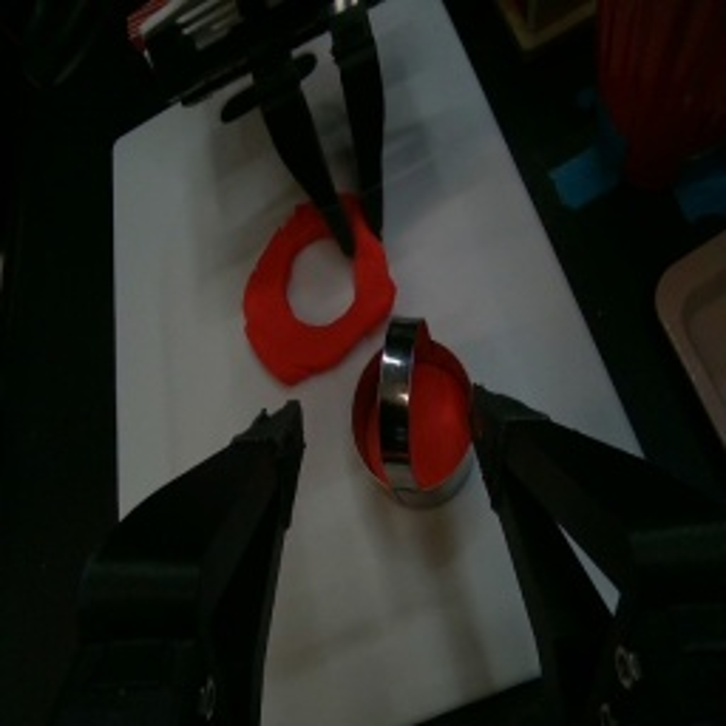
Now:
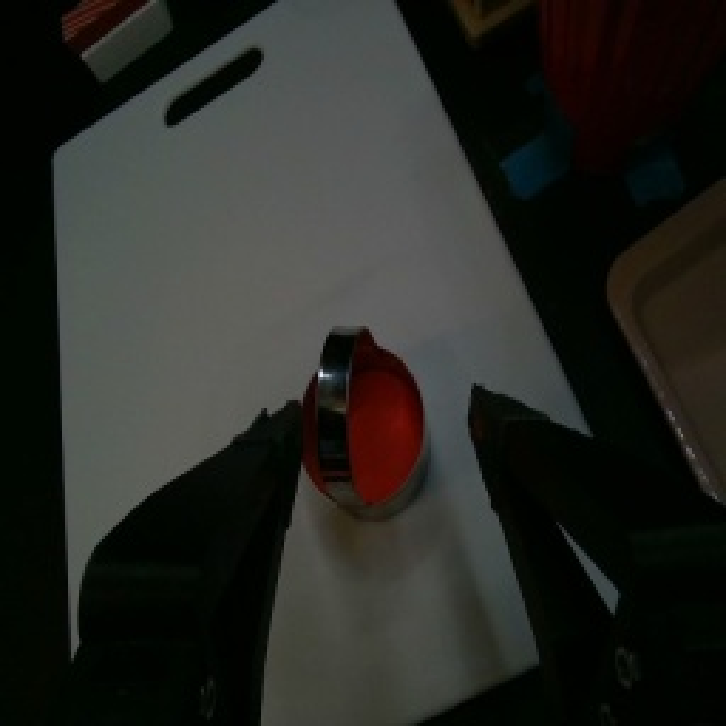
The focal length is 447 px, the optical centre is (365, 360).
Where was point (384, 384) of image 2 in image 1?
[434, 377]
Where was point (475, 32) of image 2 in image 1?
[527, 45]
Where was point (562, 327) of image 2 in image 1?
[609, 334]
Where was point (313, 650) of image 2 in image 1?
[359, 627]
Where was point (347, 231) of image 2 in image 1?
[398, 230]
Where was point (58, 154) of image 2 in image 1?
[117, 146]
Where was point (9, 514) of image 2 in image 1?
[69, 479]
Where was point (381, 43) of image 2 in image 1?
[433, 53]
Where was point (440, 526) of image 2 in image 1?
[486, 516]
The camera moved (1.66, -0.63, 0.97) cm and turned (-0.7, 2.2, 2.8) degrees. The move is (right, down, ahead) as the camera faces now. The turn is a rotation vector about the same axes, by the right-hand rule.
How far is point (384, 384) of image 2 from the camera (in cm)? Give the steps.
Same point in image 1: (434, 377)
Lens distortion: small
With the camera's turn undone = (434, 377) rotated by (0.7, -2.2, -2.8) degrees = (417, 369)
Disparity in x = 417 - 384 = 33 px
Pixels from centre = 417 - 365 = 52 px
Depth = (focal length * move right - pixels from centre * move ahead) / disparity = (447 * 1.66 - 52 * 0.97) / 33 = (742.02 - 50.44) / 33 = 691.58 / 33 = 21.0 cm
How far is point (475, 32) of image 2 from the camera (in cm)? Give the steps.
Same point in image 1: (527, 45)
Lens distortion: small, but non-square pixels can throw off triangulation
Estimated depth ≈ 26.0 cm
